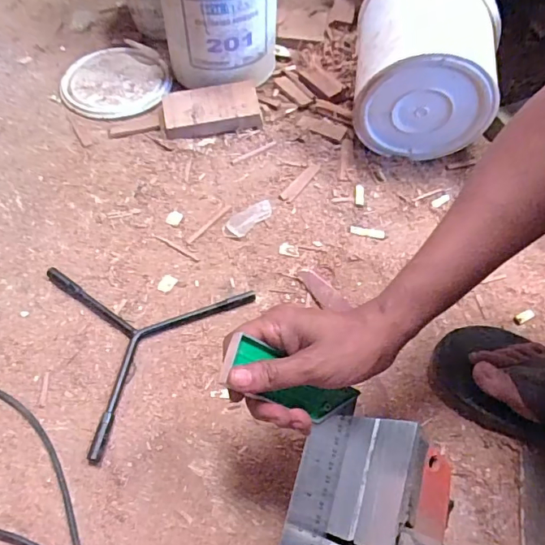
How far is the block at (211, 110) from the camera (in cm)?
72.0
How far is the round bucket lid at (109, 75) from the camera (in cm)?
77.9
